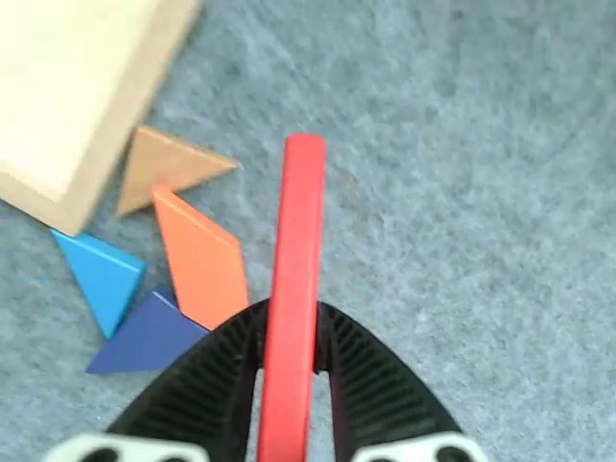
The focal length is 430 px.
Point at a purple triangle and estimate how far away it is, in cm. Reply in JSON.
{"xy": [157, 334], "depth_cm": 17.1}
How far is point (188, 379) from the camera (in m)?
0.09
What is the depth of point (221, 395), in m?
0.09
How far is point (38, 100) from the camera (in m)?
0.15
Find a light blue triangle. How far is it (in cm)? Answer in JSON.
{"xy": [108, 274], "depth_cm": 16.3}
